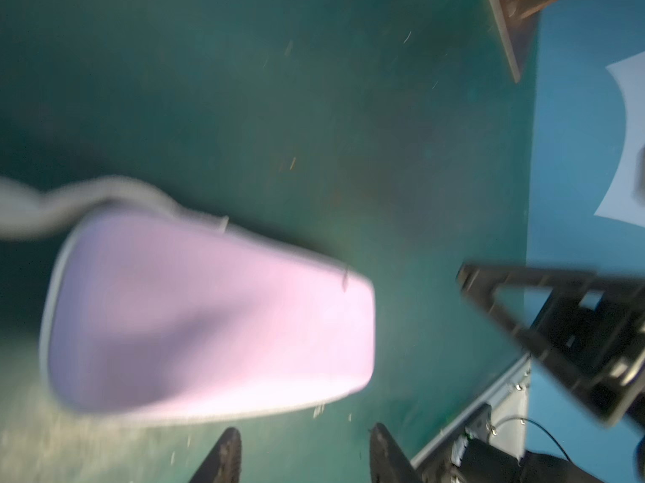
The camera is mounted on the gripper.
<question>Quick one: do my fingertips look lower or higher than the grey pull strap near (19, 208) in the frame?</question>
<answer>lower</answer>
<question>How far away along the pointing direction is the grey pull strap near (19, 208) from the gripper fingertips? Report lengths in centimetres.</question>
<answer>5.5 cm</answer>
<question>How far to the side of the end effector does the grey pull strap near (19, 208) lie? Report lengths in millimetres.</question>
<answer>left by 121 mm</answer>
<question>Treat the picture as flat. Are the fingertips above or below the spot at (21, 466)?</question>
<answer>above</answer>
